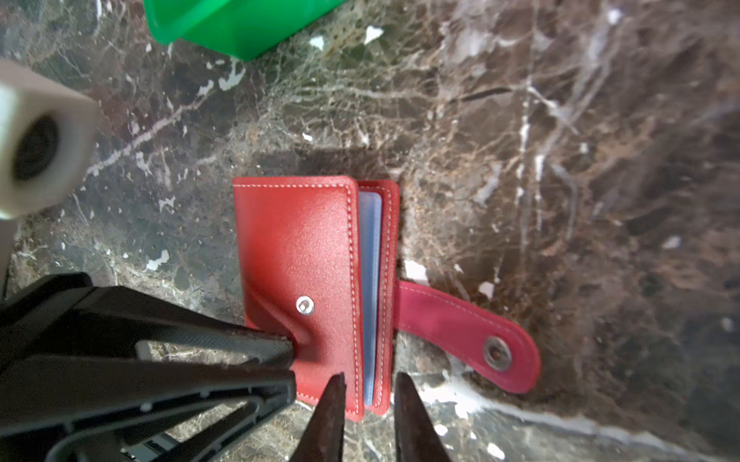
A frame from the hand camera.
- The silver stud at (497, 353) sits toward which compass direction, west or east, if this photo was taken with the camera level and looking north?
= east
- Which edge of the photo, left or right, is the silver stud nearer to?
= right
